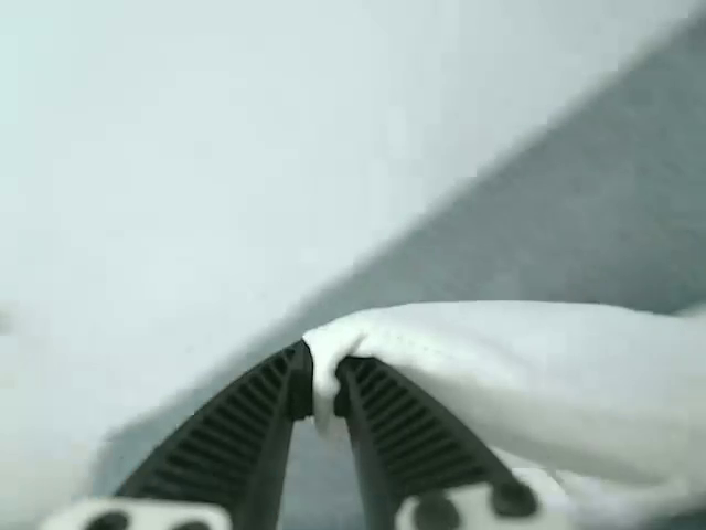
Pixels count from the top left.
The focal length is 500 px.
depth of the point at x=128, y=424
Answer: 63.0 centimeters.
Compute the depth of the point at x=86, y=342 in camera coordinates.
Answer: 54.3 centimeters.
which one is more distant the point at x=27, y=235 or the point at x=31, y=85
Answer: The point at x=27, y=235.
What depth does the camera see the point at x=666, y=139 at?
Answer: 44.1 centimeters.
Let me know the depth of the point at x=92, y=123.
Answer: 41.6 centimeters.
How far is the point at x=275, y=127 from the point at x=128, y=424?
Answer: 42.5 centimeters.
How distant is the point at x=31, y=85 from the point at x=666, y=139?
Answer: 53.1 centimeters.
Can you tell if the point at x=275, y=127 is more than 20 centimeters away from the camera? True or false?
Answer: True.
